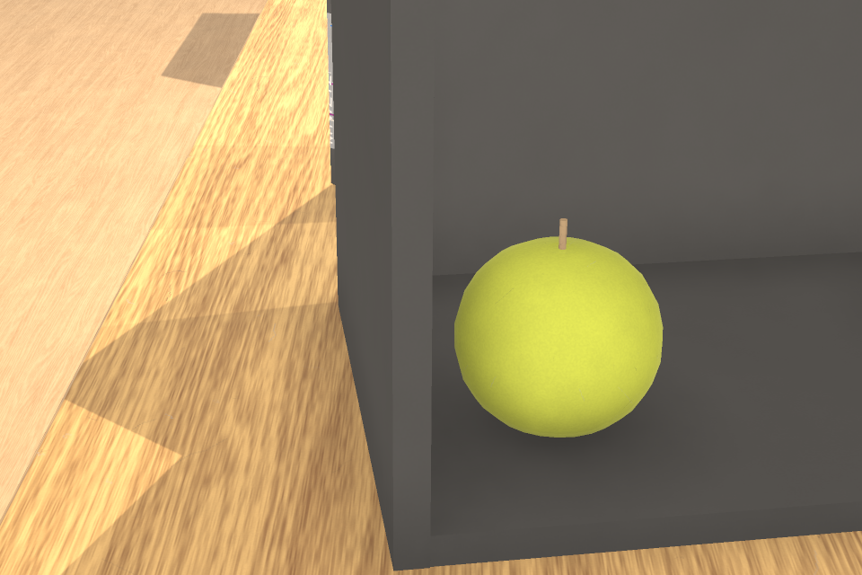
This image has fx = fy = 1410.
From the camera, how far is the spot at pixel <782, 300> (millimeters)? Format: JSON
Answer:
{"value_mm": 583}
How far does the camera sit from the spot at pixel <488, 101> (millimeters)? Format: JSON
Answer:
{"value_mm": 575}
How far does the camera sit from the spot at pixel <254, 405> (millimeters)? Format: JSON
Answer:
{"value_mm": 523}
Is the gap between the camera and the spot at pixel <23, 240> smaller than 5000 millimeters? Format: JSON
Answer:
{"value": true}
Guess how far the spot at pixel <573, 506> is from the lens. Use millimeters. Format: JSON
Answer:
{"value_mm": 443}
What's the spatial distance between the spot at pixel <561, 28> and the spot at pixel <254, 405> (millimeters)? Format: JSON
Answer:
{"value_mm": 194}
